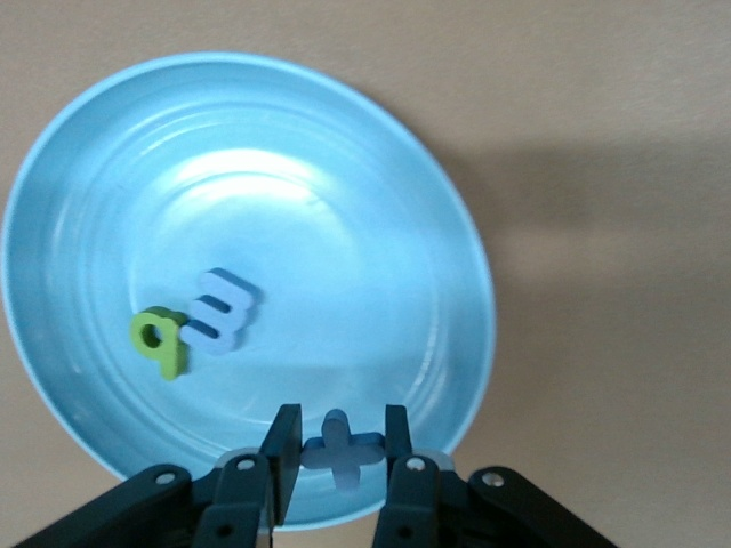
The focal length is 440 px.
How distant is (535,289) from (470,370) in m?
0.044

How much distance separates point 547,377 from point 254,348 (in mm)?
131

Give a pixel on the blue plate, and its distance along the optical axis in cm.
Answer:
(377, 172), 16.8 cm

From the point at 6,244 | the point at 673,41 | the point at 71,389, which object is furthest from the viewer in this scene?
the point at 71,389

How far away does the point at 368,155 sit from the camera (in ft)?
0.543

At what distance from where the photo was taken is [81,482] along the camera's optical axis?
0.244m

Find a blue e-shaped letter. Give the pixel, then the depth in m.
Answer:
(221, 309), 0.189 m

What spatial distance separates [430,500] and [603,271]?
0.125 meters

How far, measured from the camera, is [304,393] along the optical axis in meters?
0.204

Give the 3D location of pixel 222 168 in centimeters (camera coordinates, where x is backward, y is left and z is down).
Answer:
(-18.0, 6.0, -4.5)

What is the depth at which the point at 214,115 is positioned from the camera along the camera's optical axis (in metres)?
0.170

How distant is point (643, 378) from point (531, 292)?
6.2 centimetres

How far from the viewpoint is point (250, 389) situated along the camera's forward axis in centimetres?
20.6

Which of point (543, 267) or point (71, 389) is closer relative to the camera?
point (543, 267)

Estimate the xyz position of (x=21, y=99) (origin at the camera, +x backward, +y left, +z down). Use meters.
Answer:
(-0.186, 0.148, -0.076)

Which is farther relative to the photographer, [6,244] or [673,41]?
[6,244]

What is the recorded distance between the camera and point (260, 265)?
0.189m

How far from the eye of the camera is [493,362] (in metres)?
0.194

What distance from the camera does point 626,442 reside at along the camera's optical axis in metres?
0.197
